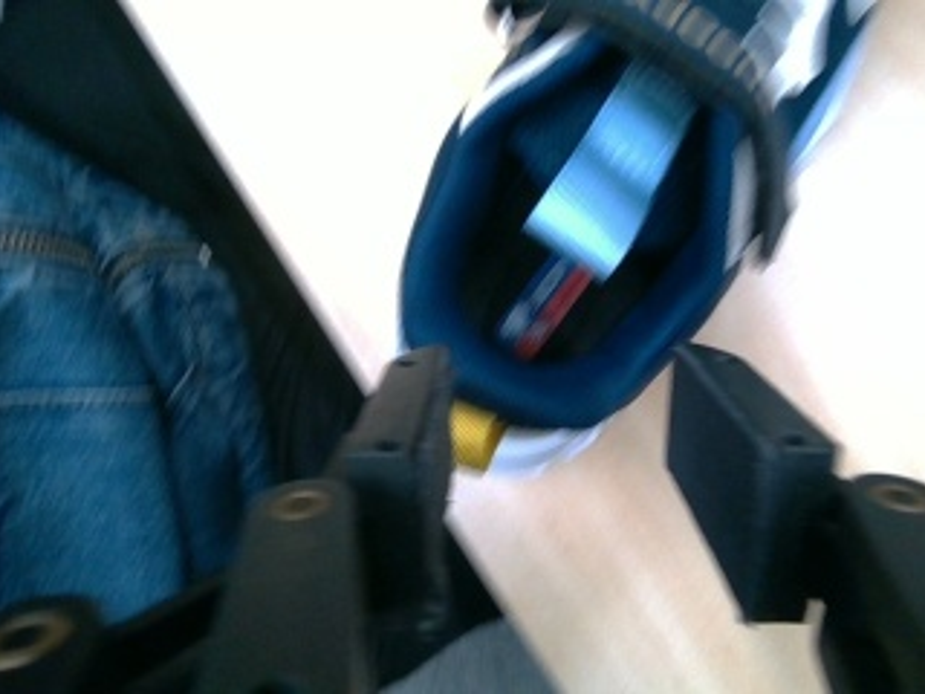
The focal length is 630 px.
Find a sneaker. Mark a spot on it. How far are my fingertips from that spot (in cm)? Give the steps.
Where the fingertips would meet: at (557, 383), depth ~ 11.2 cm
Sneaker: at (628, 143), depth ~ 14.2 cm
Forward = object depth - fingertip depth = 14.2 - 11.2 = 3.0 cm
Right of the fingertips ~ 1.9 cm
Down from the fingertips ~ -5.3 cm
Distance = sqrt(forward**2 + right**2 + down**2) = sqrt(3.0**2 + 1.9**2 + (-5.3)**2) = 6.4 cm
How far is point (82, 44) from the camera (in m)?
0.280
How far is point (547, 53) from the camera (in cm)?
13.8
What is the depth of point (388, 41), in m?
0.228
